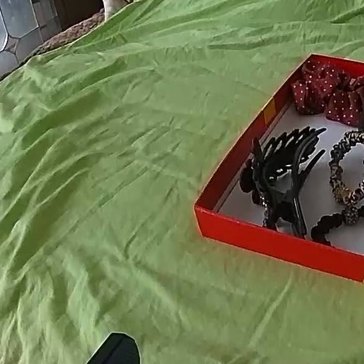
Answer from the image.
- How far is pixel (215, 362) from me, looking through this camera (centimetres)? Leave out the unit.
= 18.2
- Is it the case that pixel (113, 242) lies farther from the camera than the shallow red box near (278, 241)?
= Yes.
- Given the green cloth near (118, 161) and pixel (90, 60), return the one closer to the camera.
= green cloth near (118, 161)
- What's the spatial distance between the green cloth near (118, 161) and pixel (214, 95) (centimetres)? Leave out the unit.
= 13.4
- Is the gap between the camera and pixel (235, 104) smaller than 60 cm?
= Yes.
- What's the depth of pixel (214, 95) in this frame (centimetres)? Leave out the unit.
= 41.4
